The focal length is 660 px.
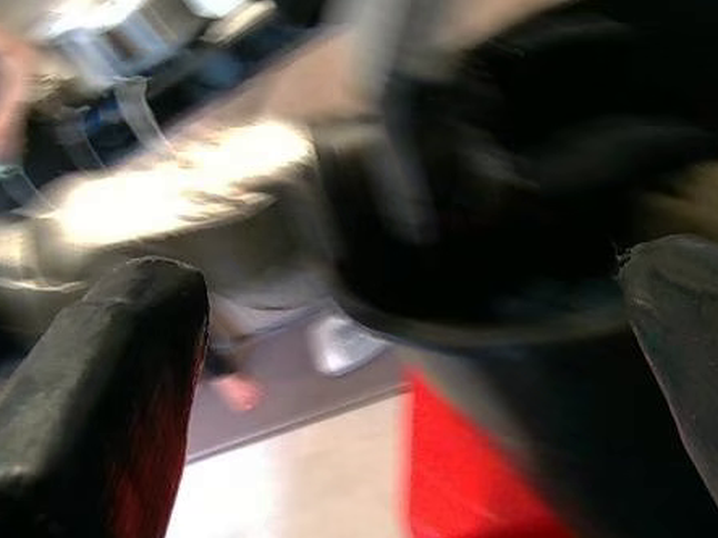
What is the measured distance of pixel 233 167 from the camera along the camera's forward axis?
234mm

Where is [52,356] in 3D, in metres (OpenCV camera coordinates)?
(-0.030, 0.009, 0.066)

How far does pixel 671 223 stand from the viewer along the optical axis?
16.49 inches

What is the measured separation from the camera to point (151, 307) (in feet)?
0.248

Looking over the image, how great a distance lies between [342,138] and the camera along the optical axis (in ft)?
0.776

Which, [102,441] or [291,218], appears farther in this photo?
[291,218]

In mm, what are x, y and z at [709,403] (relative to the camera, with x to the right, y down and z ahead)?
(44, 17, 79)

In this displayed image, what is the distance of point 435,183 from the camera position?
0.231 metres

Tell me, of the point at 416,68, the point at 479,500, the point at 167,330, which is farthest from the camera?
the point at 479,500

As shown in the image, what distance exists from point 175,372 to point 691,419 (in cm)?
6.7

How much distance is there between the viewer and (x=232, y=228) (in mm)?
232

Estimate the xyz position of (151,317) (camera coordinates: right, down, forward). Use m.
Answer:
(-0.023, 0.006, 0.075)

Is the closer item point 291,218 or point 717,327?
point 717,327

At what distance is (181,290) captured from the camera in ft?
0.276

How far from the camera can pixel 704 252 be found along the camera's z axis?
0.275 ft

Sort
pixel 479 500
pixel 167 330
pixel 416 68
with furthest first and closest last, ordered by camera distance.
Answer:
pixel 479 500 > pixel 416 68 > pixel 167 330

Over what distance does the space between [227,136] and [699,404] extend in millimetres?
205

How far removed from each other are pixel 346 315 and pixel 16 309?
0.383 feet

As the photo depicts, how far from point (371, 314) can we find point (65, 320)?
17.5cm

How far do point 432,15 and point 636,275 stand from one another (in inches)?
4.86

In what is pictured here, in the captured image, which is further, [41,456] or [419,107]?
[419,107]

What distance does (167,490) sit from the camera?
0.253 feet
